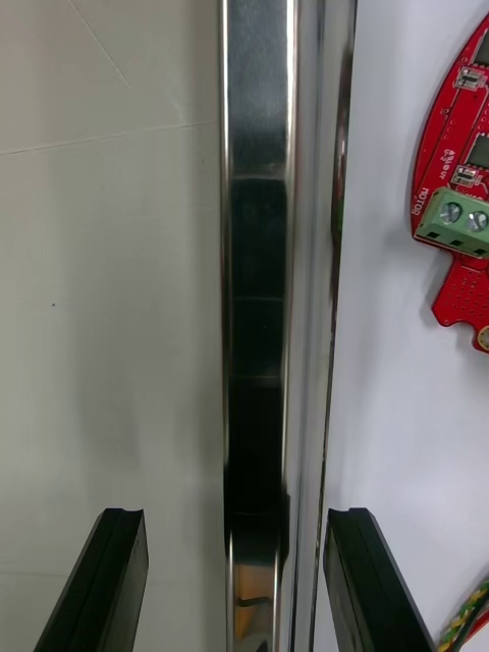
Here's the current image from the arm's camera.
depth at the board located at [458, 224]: 78 mm
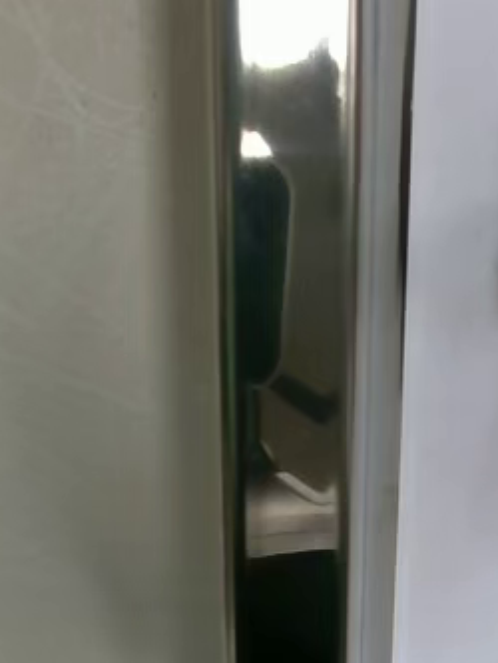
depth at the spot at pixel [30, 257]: 103 mm
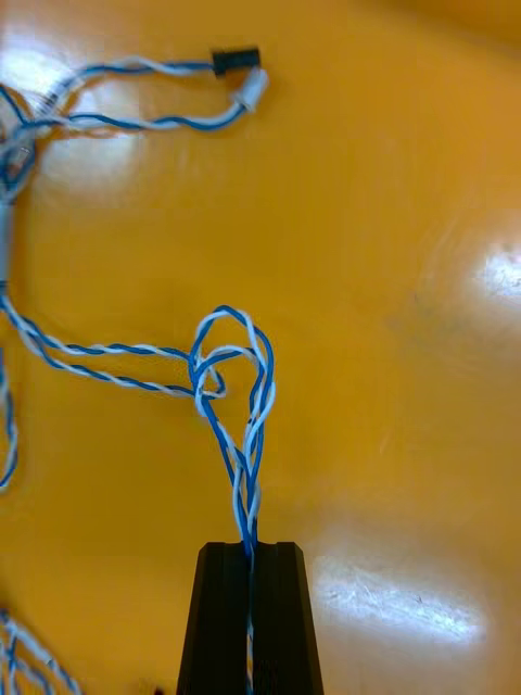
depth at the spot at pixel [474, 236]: 108 mm
